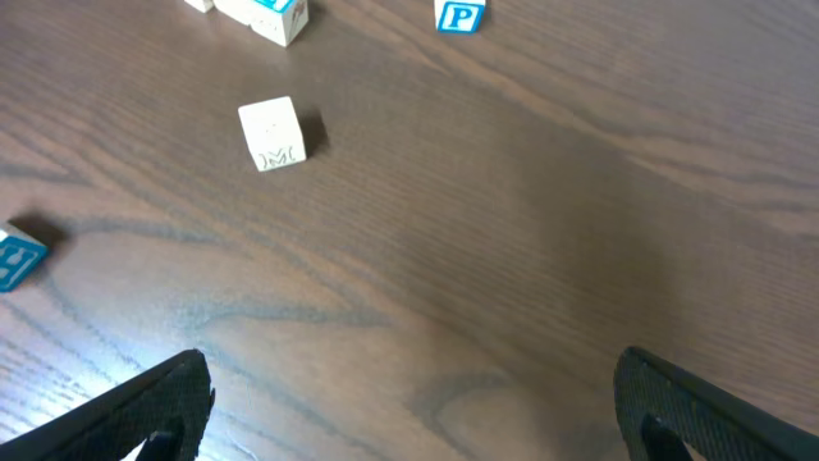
**Question:** Looking from the camera, should the label 'the cube at <23, 250> is on the left of the block at <269, 119>' be rejected?
**Answer:** No

**Question:** If a robot used the cube at <23, 250>'s position as its estimate of where the block at <269, 119> is, which way would that estimate be off in the image, left or right?
**Answer:** Left

**Question:** After turning the picture upside down, would the block at <269, 119> end up nearer the top edge than the cube at <23, 250>?
**Answer:** No

